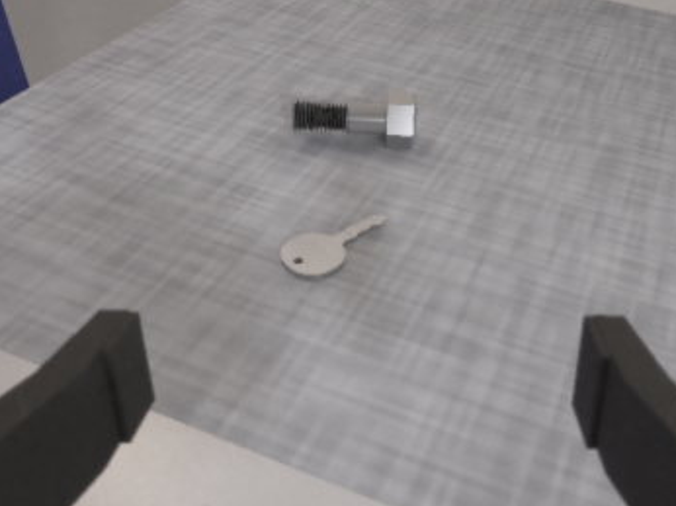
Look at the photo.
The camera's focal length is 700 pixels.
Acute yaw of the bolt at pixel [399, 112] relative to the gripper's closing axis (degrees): 2
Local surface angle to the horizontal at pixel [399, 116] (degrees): 59
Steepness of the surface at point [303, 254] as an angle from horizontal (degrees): 2
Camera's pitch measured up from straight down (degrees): 50
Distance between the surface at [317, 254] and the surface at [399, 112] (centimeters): 10
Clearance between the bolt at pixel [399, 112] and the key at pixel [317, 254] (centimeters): 5
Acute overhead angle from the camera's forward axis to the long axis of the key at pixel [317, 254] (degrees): 59
